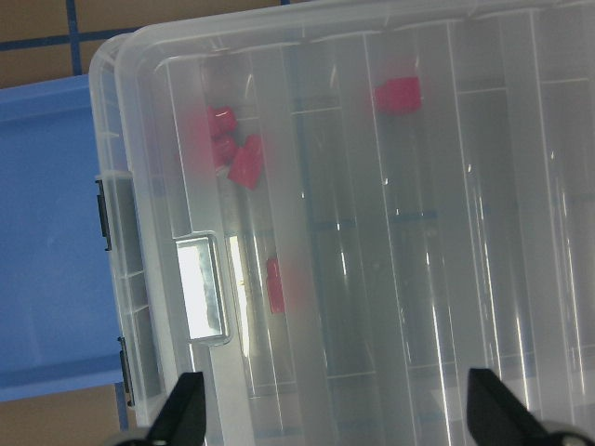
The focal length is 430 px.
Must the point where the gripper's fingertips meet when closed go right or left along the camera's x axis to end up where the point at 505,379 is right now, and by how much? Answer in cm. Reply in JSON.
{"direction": "right", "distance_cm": 13.8}

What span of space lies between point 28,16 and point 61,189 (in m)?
0.192

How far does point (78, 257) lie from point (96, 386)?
5.75 inches

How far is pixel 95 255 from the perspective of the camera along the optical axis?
47.9 cm

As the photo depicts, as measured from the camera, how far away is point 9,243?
47.8cm

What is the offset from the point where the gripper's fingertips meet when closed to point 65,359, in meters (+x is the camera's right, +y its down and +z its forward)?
(-0.279, 0.097, 0.325)

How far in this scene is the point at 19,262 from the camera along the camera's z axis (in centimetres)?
47.9

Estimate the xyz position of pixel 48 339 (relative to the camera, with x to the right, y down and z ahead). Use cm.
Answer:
(-28.5, 13.3, 48.4)

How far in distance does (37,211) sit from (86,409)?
23.1cm

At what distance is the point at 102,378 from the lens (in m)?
0.471

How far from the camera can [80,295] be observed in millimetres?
481

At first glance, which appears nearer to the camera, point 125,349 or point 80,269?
point 125,349

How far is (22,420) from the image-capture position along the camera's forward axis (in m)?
0.488

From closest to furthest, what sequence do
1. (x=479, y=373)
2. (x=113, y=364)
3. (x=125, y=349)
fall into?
(x=479, y=373) < (x=125, y=349) < (x=113, y=364)

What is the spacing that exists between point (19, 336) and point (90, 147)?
0.752 feet

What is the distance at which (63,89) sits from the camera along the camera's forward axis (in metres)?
0.448

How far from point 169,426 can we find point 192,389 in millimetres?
20

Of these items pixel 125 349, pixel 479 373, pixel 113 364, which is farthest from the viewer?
pixel 113 364

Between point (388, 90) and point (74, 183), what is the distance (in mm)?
352

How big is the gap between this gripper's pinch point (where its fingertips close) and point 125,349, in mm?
172

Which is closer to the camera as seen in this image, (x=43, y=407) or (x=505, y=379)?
(x=505, y=379)

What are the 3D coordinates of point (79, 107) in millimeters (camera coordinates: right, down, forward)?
(-242, -126, 468)

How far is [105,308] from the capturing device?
0.482m

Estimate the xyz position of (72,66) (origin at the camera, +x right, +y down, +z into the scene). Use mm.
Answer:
(-251, -171, 469)

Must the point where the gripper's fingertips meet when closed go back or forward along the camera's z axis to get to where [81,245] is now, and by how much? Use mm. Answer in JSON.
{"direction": "forward", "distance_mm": 318}

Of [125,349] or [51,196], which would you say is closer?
[125,349]

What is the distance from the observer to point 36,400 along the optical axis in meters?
0.486
